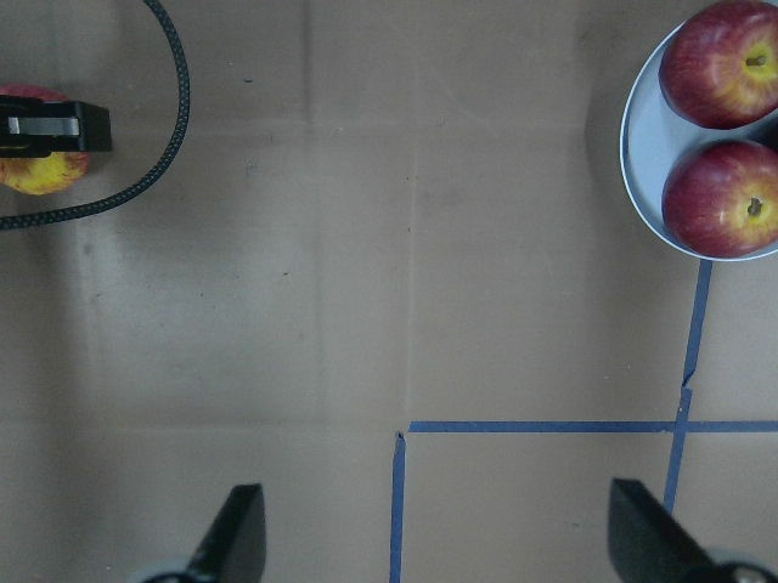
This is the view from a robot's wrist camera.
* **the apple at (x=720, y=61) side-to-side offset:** 18.5cm right.
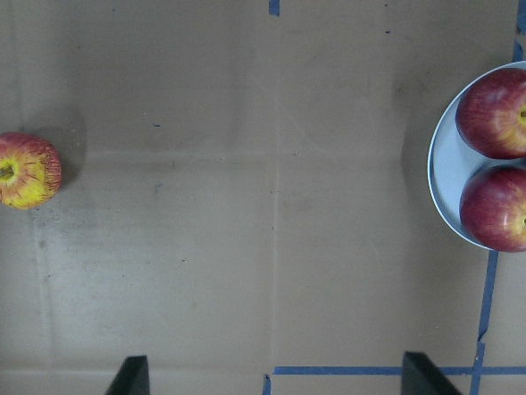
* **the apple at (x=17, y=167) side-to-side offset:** 21.2cm left.
